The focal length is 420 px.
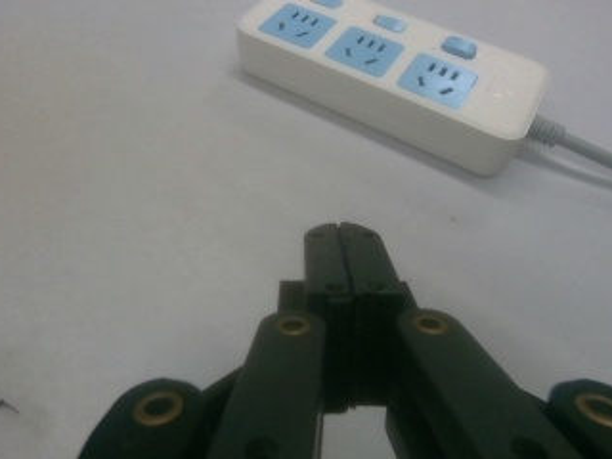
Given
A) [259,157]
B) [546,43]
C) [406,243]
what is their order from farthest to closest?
[546,43] → [259,157] → [406,243]

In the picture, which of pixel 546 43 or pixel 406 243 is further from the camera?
pixel 546 43

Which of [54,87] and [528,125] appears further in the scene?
[54,87]

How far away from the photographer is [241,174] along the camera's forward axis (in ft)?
0.693

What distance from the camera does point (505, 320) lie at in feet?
0.585

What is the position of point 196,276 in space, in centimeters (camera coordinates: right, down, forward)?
(-4.8, 2.0, 18.0)

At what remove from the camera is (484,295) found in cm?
18.4

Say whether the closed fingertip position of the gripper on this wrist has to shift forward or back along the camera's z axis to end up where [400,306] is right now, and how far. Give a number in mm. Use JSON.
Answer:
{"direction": "back", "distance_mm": 30}

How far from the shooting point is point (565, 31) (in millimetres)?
301

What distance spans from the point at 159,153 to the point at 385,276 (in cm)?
16.5

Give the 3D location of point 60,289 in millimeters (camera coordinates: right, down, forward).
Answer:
(-104, 25, 173)

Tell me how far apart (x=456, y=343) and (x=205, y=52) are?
25.0cm

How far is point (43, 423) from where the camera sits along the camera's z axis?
14.6 cm

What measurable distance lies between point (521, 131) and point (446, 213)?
0.051 metres

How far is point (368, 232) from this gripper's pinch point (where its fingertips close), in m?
0.013

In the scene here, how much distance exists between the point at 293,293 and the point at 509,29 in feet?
0.983

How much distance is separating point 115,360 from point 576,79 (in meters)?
0.311

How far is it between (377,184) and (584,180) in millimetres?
113

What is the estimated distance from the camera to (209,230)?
7.59 inches

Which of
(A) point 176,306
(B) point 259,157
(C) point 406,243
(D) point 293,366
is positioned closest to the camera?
(D) point 293,366

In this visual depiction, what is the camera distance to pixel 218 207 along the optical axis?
0.200 m

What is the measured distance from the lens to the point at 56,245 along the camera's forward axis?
0.602 ft

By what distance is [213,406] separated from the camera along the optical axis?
0.061m

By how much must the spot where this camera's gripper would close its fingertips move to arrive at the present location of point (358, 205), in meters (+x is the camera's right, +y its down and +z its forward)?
(0.018, -0.018, 0.093)

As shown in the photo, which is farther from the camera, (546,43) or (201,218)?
(546,43)

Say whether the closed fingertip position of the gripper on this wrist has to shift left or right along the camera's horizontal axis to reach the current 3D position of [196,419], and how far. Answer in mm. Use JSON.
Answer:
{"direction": "left", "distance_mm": 22}

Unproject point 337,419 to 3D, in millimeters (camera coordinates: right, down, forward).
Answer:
(12, 70, 153)
